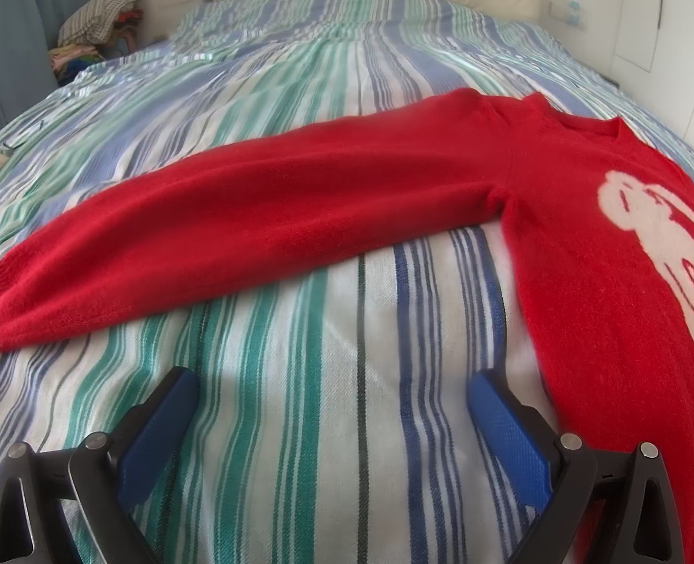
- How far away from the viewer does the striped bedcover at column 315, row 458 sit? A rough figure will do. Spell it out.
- Eight centimetres.
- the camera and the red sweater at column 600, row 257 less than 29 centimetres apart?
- Yes.
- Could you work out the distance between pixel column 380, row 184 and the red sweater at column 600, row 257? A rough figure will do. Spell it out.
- Twelve centimetres.
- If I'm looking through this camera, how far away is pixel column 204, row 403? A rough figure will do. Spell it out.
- Nine centimetres.
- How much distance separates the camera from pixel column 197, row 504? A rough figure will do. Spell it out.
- Seven centimetres.
